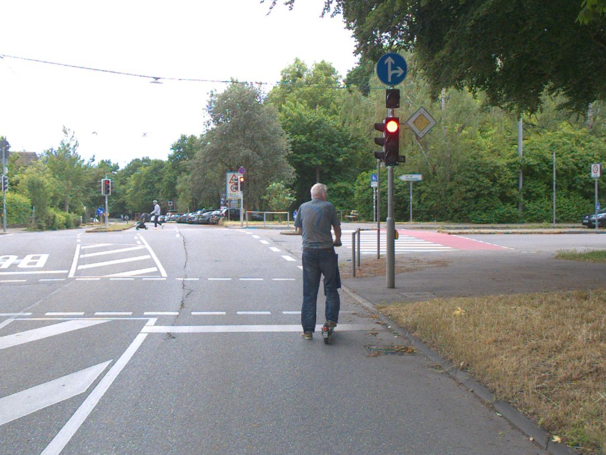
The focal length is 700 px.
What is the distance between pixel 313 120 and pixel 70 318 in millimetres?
53320

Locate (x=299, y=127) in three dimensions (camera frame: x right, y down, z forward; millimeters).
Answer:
(-274, -8467, 62380)

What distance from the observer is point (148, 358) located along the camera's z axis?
23.8ft

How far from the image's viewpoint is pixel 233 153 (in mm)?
52176

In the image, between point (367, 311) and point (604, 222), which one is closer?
point (367, 311)

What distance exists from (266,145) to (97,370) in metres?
46.5

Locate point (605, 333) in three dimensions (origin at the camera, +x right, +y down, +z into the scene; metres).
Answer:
(2.85, 0.95, 6.74)

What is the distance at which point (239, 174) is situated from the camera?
5440 centimetres

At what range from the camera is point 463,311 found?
869 centimetres

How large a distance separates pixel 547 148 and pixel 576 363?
137 feet

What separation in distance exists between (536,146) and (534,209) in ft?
12.9

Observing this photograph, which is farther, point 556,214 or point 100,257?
point 556,214

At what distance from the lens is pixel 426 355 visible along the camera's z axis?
25.3 ft

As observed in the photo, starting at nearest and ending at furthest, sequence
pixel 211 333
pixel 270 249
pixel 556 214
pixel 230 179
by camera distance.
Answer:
pixel 211 333, pixel 270 249, pixel 556 214, pixel 230 179

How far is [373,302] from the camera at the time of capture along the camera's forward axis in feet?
38.0

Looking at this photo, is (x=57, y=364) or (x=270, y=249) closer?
(x=57, y=364)

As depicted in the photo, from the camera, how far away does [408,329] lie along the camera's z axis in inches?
349

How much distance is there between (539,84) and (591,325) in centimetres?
1251

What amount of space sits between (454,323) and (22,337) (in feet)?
16.9

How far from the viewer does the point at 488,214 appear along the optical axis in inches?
1738

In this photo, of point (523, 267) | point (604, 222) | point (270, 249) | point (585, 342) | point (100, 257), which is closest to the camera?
point (585, 342)

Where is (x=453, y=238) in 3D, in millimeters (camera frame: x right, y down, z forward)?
(6317, 445, 29722)

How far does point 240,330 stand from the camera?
9.05 metres
